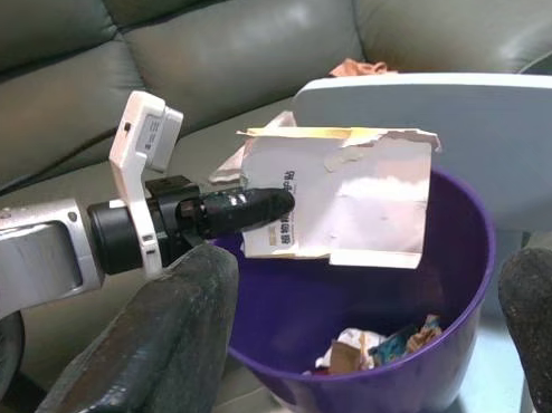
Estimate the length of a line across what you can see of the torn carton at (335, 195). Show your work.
Physical size ≈ 11.2 cm
Edges: (331, 263), (340, 129)
Size in pixels = √((340 - 331)² + (263 - 129)²) = 134 px
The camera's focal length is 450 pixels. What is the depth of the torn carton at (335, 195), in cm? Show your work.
Depth = focal length × physical size / size in pixels = 450 × 11.2 / 134 = 37.6 cm
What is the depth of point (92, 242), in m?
0.285
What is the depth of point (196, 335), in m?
0.073
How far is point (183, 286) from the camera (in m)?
0.076
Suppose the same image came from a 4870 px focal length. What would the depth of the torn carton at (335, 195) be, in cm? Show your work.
Depth = focal length × physical size / size in pixels = 4870 × 11.2 / 134 = 407.0 cm
